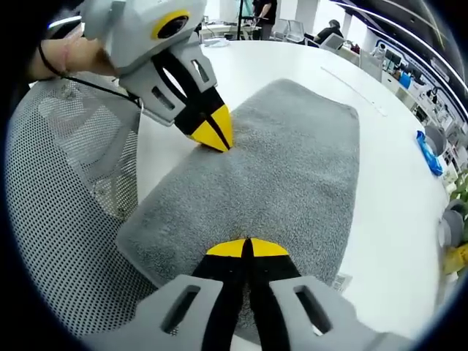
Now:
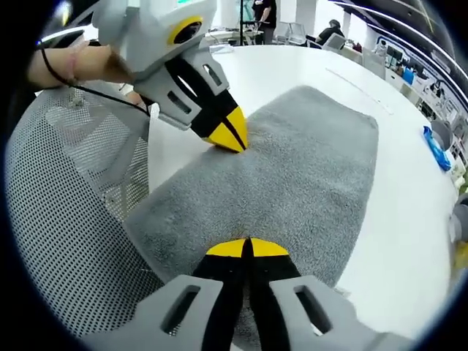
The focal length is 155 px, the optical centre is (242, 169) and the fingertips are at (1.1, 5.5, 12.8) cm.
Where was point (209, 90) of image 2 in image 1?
[195, 86]
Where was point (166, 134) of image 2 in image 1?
[153, 128]
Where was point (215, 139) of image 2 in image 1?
[198, 137]
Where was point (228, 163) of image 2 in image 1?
[215, 164]
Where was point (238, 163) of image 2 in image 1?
[225, 163]
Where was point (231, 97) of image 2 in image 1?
[217, 94]
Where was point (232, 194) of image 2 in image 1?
[225, 197]
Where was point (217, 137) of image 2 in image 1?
[200, 135]
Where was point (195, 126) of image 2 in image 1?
[179, 123]
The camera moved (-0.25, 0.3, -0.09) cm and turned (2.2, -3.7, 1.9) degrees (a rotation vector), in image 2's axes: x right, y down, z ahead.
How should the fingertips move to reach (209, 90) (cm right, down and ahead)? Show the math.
In image 1: (195, 86)
Lens distortion: too large to triangulate
Estimated depth ~ 13.3 cm
Right of the camera ~ -3.2 cm
Down from the camera ~ -7.7 cm
Offset = (right, down, depth) - fingertips = (-3.2, -7.7, 13.3) - (1.1, 5.5, 12.8) = (-4.3, -13.2, 0.5) cm
Between the fingers? no
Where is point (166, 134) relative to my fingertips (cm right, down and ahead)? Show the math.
In image 1: (153, 128)
Lens distortion: too large to triangulate
Estimated depth ~ 20.9 cm
Right of the camera ~ -11.5 cm
Down from the camera ~ -5.4 cm
Offset = (right, down, depth) - fingertips = (-11.5, -5.4, 20.9) - (1.1, 5.5, 12.8) = (-12.6, -10.9, 8.1) cm
Between the fingers? no
